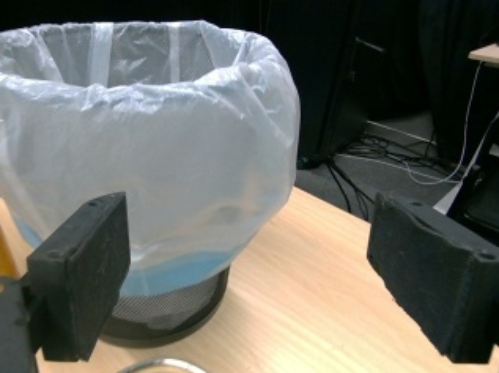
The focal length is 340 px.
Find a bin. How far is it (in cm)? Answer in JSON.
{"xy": [145, 142], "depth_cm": 18.3}
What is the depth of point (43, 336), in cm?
6.7
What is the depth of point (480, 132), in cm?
179.2
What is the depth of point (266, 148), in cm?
21.7
